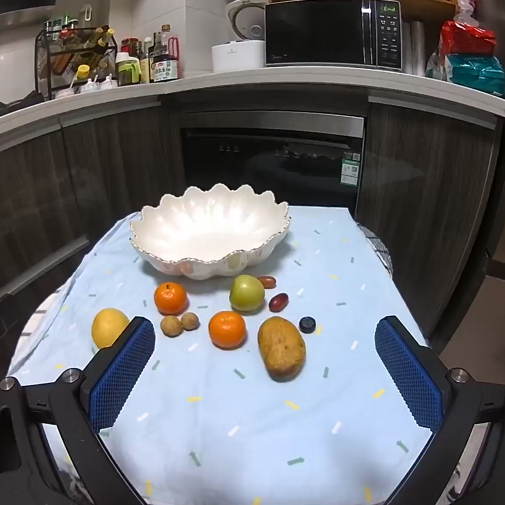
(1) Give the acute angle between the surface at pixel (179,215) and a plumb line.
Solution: about 41 degrees
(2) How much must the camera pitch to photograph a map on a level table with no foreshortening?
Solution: about 57 degrees
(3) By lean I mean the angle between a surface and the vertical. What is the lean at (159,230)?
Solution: about 42 degrees
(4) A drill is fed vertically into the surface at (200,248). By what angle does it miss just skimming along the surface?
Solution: about 88 degrees
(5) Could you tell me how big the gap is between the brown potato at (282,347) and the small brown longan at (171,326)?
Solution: about 4 in
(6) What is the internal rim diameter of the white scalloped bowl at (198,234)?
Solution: about 11 in
